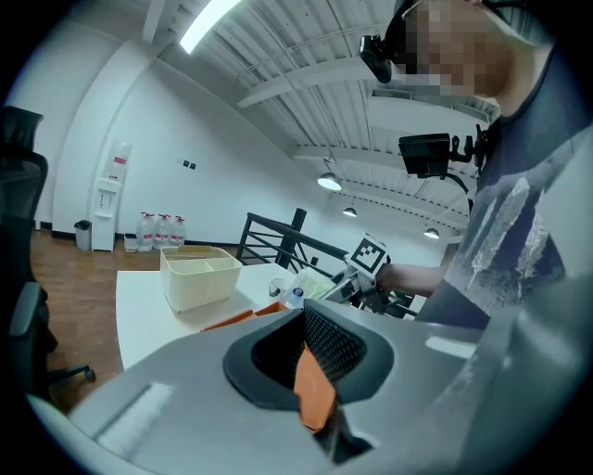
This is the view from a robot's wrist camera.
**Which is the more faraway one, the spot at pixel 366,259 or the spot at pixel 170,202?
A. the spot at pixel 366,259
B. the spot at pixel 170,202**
B

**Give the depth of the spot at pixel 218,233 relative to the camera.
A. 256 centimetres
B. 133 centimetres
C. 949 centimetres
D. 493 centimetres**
A

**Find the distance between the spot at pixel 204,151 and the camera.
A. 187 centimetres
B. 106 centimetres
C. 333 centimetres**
A

